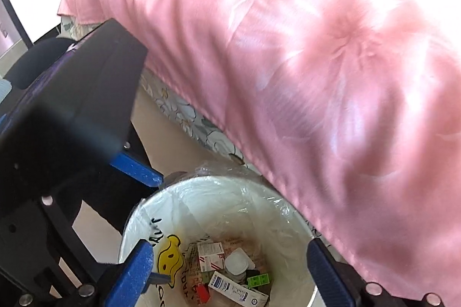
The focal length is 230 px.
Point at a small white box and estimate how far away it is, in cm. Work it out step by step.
Location: (211, 257)
Endpoints: (198, 257), (224, 255)
Apparent size = √((224 − 198)² + (257 − 255)²) = 26 px
Physical size ≈ 5.7 cm
Depth = focal length × physical size ÷ apparent size = 230 × 5.7 ÷ 26 = 50.4 cm
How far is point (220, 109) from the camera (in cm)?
18.9
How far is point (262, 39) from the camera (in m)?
0.118
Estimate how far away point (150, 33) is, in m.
0.189
